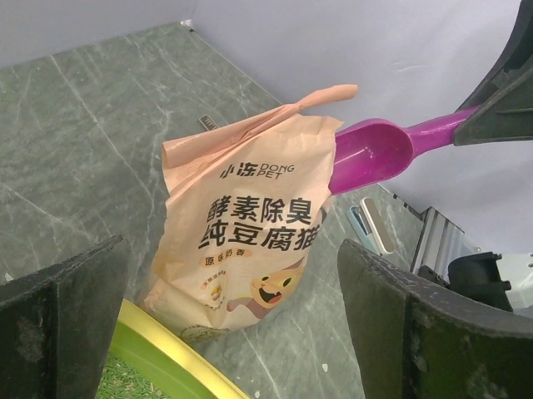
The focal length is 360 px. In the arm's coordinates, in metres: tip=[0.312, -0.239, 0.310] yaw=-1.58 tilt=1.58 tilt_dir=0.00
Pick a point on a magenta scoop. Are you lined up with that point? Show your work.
Magenta scoop: at (380, 145)
Where the gripper would land if it went straight down: (155, 352)
Gap right in the image ~ 0.150 m
Gap up in the image ~ 0.168 m
Image right, in the arm's axes = (cos(yaw), sin(yaw)) = (cos(-1.58), sin(-1.58)) = (-0.009, -1.000)
Image up, in the arm's axes = (-sin(yaw), cos(yaw)) = (1.000, -0.009)
Move = gap right * image right + gap up * image up = 0.150 * (-0.009, -1.000) + 0.168 * (1.000, -0.009) = (0.167, -0.152) m
Target = tip + move = (0.312, -0.239) + (0.167, -0.152) = (0.479, -0.391) m
Distance to move = sqrt(0.167**2 + (-0.152)**2) = 0.226 m
Lined up (within 0.02 m)? 0.226 >= 0.02, so no
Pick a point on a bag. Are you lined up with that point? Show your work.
Bag: at (247, 170)
Where the gripper would land if it went straight down: (155, 352)
Gap right in the image ~ 0.032 m
Gap up in the image ~ 0.113 m
Image right, in the arm's axes = (cos(yaw), sin(yaw)) = (cos(-1.58), sin(-1.58)) = (-0.009, -1.000)
Image up, in the arm's axes = (-sin(yaw), cos(yaw)) = (1.000, -0.009)
Move = gap right * image right + gap up * image up = 0.032 * (-0.009, -1.000) + 0.113 * (1.000, -0.009) = (0.113, -0.033) m
Target = tip + move = (0.312, -0.239) + (0.113, -0.033) = (0.425, -0.272) m
Distance to move = sqrt(0.113**2 + (-0.033)**2) = 0.118 m
Lined up (within 0.02 m)? 0.118 >= 0.02, so no
